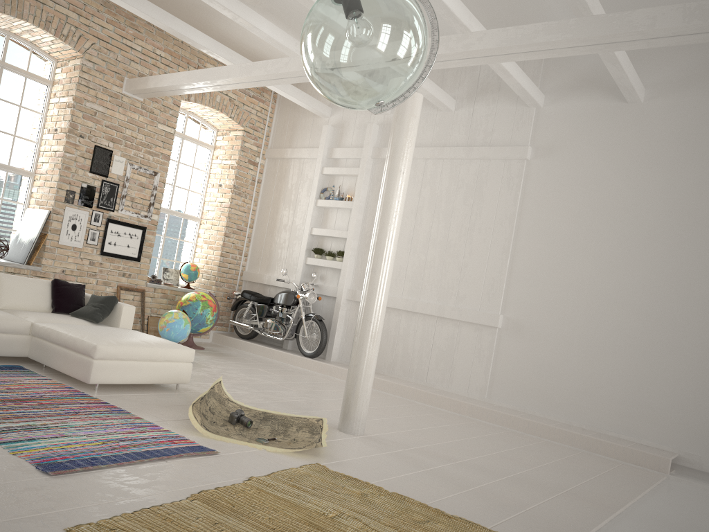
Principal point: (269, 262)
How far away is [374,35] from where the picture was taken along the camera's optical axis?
2197 mm

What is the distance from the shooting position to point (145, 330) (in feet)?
31.4

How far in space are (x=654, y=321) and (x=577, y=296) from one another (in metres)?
0.85

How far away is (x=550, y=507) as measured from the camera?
430cm

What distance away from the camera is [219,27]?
30.0 feet

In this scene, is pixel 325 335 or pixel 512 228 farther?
pixel 325 335

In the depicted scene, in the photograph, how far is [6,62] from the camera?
8170mm

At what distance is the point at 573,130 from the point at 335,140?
367 cm

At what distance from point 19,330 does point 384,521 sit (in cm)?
390

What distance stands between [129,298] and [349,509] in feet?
20.9

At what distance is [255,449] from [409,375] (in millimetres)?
4859

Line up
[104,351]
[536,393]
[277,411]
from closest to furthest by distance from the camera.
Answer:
[104,351], [277,411], [536,393]

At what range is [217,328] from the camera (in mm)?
10714

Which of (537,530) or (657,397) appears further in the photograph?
(657,397)

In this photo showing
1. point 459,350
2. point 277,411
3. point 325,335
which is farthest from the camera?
point 325,335

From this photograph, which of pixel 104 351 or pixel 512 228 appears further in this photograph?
pixel 512 228

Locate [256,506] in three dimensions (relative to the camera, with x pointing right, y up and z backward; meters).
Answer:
(-0.07, -1.29, -3.27)

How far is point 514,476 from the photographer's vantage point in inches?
197

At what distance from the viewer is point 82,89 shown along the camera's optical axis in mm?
8289

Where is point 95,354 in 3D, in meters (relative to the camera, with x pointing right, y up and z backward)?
(-1.46, -0.77, -5.19)

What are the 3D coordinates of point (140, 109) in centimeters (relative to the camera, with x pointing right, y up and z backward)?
(-188, 224, -902)

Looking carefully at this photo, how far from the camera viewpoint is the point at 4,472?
10.2 feet

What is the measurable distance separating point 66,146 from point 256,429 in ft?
16.6
